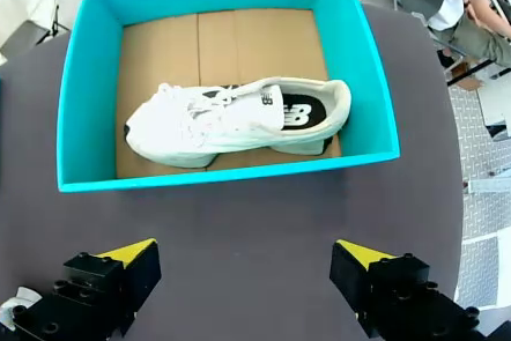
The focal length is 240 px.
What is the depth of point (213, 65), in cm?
36.4
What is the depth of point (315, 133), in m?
0.269
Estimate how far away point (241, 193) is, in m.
0.351
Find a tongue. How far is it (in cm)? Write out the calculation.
Position in the image: (261, 108)
Endpoints: (227, 107), (282, 107)
Apparent size = 282 - 227 = 55 px
True size ≈ 6.1 cm
Depth = focal length * true size / apparent size = 240 * 6.1 / 55 = 26.6 cm
